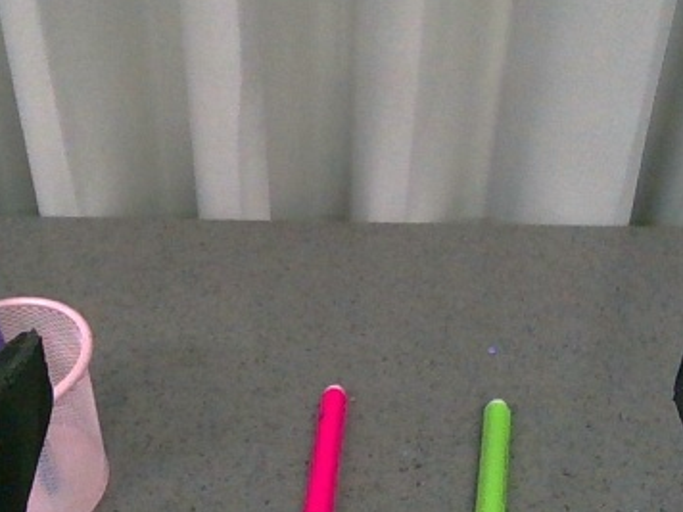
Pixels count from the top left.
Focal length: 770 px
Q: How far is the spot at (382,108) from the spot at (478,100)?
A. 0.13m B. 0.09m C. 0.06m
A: B
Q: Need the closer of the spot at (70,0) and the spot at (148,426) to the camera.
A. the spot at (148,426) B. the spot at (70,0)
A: A
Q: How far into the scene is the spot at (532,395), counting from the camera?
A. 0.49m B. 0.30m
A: A
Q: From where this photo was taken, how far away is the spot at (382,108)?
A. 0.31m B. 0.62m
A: B
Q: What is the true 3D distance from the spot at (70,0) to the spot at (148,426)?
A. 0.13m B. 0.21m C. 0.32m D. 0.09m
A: C
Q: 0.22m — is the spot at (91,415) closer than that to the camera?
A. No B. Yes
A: A
